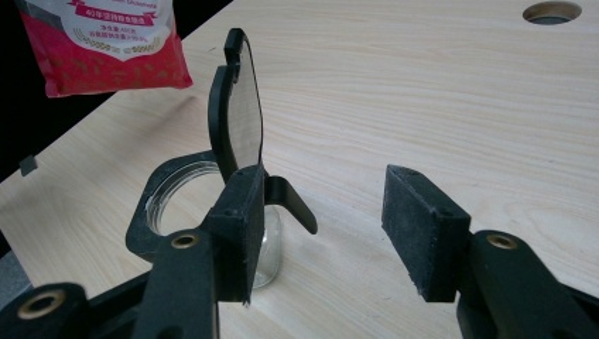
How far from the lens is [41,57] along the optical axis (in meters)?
0.30

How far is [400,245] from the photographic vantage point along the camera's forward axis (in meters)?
0.09

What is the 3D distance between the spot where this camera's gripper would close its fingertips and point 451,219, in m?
0.05

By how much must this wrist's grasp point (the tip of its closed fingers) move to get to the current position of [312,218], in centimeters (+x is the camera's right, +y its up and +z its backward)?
(0.1, -2.8, -10.4)

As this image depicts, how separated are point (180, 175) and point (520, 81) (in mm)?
306

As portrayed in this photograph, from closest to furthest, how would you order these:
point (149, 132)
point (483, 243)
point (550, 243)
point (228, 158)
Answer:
1. point (483, 243)
2. point (228, 158)
3. point (550, 243)
4. point (149, 132)

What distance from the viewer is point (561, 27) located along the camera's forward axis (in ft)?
1.01

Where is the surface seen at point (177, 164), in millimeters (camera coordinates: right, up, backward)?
(-84, 3, -212)

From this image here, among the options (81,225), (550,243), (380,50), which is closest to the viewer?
(550,243)

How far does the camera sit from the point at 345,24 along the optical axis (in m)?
0.44

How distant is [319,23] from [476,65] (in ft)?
0.80

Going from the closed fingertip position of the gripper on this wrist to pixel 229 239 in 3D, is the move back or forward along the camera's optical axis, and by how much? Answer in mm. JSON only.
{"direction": "back", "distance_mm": 41}

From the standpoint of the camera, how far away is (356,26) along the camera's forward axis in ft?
1.40

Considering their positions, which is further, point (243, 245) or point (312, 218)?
point (312, 218)

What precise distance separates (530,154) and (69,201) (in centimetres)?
46.9

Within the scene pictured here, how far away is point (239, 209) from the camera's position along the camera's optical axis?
0.07m

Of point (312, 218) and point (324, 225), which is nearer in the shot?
point (312, 218)

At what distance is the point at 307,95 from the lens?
0.36 m

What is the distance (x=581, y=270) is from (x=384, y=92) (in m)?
0.21

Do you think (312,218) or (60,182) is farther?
(60,182)

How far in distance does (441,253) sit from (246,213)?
47 mm

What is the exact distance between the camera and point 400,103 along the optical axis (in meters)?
0.30

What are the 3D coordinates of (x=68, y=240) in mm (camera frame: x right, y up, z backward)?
(-242, -75, -320)

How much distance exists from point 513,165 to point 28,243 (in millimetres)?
479

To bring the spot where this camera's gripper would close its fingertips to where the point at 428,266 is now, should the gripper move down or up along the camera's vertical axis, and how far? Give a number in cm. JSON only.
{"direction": "down", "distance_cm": 1.7}

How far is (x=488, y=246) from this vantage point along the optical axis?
65 mm

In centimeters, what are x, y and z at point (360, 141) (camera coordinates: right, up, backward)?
(5.8, 2.6, -28.9)
